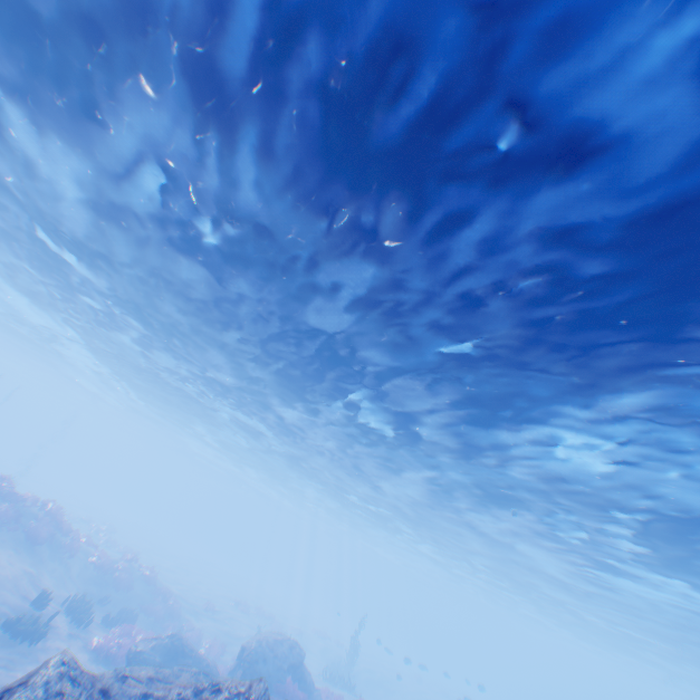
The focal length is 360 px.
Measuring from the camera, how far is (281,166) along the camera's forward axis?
7769mm

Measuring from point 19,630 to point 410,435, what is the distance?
654 inches

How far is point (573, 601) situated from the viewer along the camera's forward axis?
105 ft

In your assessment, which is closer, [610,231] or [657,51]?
[657,51]

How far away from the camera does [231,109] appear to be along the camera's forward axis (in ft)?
23.5

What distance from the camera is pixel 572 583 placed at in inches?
1059

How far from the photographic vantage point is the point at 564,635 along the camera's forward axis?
2190 inches

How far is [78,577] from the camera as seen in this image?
20.4 meters

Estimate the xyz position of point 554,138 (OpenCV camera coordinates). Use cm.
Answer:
(307, -318, 539)

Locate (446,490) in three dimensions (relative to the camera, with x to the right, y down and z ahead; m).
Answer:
(5.72, 8.40, 21.41)

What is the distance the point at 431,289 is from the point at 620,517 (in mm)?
13657

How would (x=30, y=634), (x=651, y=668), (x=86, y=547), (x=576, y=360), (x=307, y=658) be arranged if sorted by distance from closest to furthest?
(x=576, y=360), (x=30, y=634), (x=86, y=547), (x=307, y=658), (x=651, y=668)

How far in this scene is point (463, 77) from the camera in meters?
5.24

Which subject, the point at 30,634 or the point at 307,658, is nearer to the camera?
the point at 30,634

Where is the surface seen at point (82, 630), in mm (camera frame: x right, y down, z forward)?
(-12083, 12617, 16053)

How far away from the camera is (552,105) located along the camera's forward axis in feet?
16.7

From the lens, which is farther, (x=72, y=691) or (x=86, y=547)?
(x=86, y=547)

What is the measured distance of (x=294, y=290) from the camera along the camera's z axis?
37.1 ft

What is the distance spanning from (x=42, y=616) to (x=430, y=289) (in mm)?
20361

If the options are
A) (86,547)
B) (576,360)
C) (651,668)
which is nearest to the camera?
(576,360)

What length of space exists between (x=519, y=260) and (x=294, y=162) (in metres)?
5.11

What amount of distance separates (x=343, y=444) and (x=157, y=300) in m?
13.3

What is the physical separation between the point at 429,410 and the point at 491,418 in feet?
7.78
